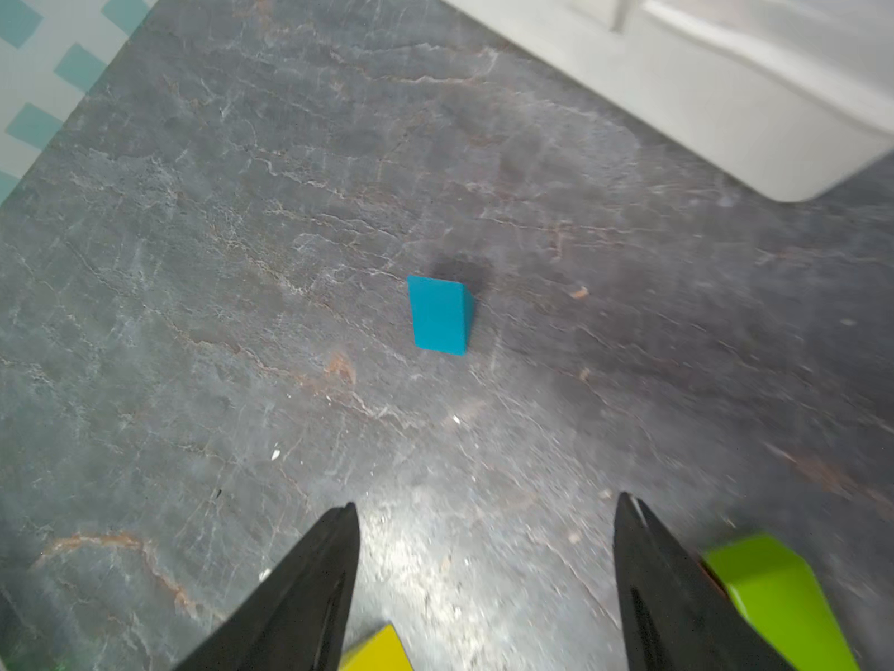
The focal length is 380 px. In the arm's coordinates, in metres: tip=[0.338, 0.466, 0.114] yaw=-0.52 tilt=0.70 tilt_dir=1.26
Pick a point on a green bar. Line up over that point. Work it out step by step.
Green bar: pixel (782, 592)
Where the gripper would land: (508, 477)
Error right in the picture ≈ 0.102 m
Error up in the picture ≈ -0.030 m
Picture right, in the arm's axes = (cos(yaw), sin(yaw)) = (cos(-0.52), sin(-0.52)) = (0.868, -0.497)
Picture up, in the arm's axes = (-sin(yaw), cos(yaw)) = (0.497, 0.868)
Move = error right · picture right + error up · picture up = 0.102 · (0.868, -0.497) + (-0.030) · (0.497, 0.868) = (0.074, -0.077) m
Goal = tip + move = (0.338, 0.466) + (0.074, -0.077) = (0.412, 0.389) m
Distance to move = √(0.074² + (-0.077)²) = 0.107 m
Lined up to begin with (within 0.02 m)? 0.107 ≥ 0.02, so no
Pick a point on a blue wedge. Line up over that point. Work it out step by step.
Blue wedge: pixel (440, 315)
Where the gripper would land: (508, 477)
Error right in the picture ≈ -0.033 m
Error up in the picture ≈ 0.074 m
Picture right, in the arm's axes = (cos(yaw), sin(yaw)) = (cos(-0.52), sin(-0.52)) = (0.868, -0.497)
Picture up, in the arm's axes = (-sin(yaw), cos(yaw)) = (0.497, 0.868)
Move = error right · picture right + error up · picture up = -0.033 · (0.868, -0.497) + 0.074 · (0.497, 0.868) = (0.008, 0.081) m
Goal = tip + move = (0.338, 0.466) + (0.008, 0.081) = (0.346, 0.547) m
Distance to move = √(0.008² + 0.081²) = 0.081 m
Lined up to begin with (within 0.02 m)? 0.081 ≥ 0.02, so no
